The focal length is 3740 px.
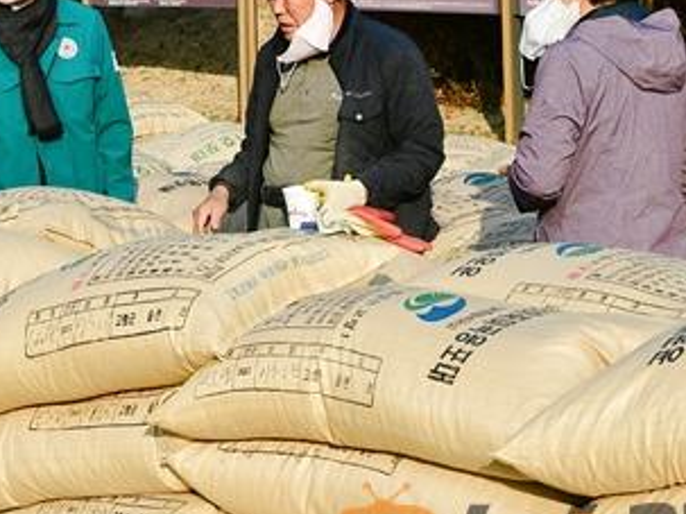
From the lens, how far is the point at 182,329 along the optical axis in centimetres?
672

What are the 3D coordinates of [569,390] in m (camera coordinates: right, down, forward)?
(0.36, 0.21, 5.90)

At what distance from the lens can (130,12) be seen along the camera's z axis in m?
29.7

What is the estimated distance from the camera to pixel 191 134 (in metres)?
13.7

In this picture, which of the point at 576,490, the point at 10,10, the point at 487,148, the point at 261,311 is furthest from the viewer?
the point at 487,148

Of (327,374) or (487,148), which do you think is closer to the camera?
(327,374)

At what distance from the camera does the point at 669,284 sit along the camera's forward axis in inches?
267

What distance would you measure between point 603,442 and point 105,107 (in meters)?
3.63

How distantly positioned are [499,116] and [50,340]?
1656 cm

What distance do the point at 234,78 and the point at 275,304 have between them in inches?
782

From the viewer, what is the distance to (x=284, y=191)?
7.79 meters

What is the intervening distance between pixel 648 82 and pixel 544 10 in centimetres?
539

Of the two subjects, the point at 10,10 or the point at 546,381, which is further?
the point at 10,10

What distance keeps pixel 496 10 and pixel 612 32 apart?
12989mm

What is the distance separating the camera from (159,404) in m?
6.77

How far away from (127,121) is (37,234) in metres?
1.18

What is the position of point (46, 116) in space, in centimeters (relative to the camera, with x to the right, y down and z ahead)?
(-70, -33, 880)

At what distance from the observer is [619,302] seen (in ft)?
21.9

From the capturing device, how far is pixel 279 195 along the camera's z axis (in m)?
8.26

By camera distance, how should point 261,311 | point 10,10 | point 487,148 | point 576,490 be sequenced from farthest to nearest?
1. point 487,148
2. point 10,10
3. point 261,311
4. point 576,490

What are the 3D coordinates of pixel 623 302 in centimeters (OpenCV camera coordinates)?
(50, 8, 666)

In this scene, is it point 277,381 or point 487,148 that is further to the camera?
point 487,148

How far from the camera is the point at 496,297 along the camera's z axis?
6.78m
